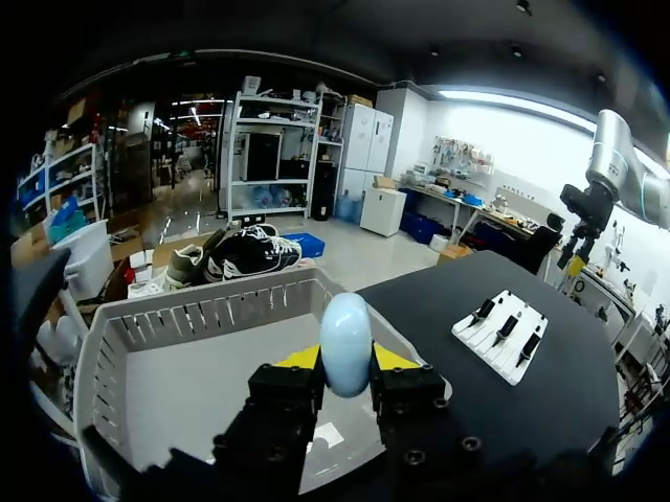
Distance of the open grey slotted box at pixel (199, 313) from the lens? [m] 0.23m
Find the distance between the surface at (325, 155) and the camera. [m] 3.13m
Is the surface at (235, 210) in excess of 6m from the lens? Reply YES or NO. NO
